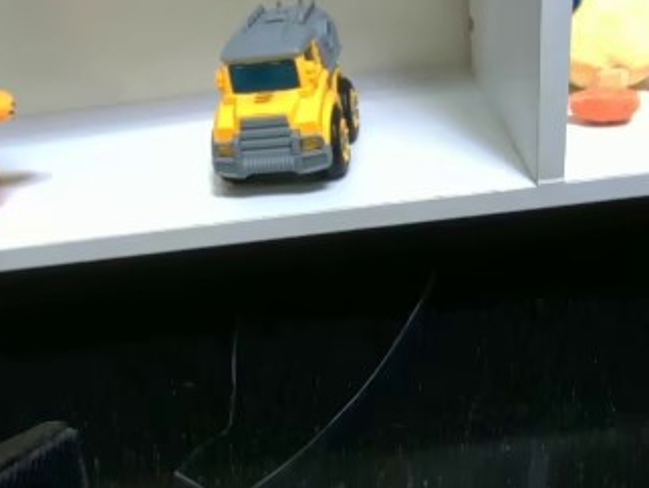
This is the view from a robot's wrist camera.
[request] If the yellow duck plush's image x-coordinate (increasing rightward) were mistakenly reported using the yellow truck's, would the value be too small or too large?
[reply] Too small.
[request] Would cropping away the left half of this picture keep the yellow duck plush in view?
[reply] Yes.
